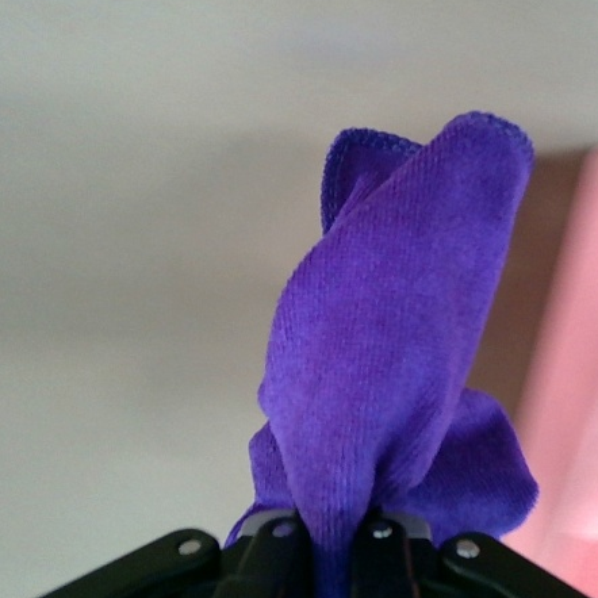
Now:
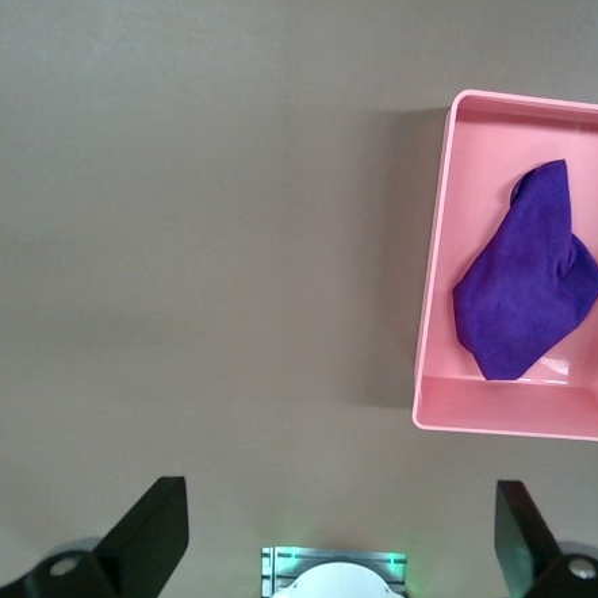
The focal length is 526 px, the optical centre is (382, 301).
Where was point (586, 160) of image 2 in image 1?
out of view
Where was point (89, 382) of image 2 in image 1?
[2, 562]
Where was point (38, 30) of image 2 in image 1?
out of view
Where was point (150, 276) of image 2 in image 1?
[81, 424]
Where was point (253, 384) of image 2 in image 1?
hidden
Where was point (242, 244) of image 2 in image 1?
[232, 375]
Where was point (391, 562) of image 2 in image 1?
out of view
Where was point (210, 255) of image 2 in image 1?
[178, 392]
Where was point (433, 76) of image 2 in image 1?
[581, 93]
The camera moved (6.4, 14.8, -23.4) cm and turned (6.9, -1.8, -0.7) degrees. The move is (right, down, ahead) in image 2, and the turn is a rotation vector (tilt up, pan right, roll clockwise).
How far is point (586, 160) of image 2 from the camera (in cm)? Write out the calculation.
Same point in image 1: out of view, so can't triangulate
Depth ≈ 54.4 cm
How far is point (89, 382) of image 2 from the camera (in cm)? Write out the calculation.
Same point in image 1: (2, 562)
Lens distortion: small
Without the rotation = (2, 562) rotated by (-6.9, 1.8, 0.7) degrees = (-2, 634)
Shift in y = 634 - 382 = 252 px
Pixels from centre = 634 - 301 = 333 px
Depth = (focal length × move down - pixels from centre × move ahead) / shift = (526 × 14.8 - 333 × (-23.4)) / 252 = (7784.8 - (-7792.2)) / 252 = 15577 / 252 = 61.8 cm
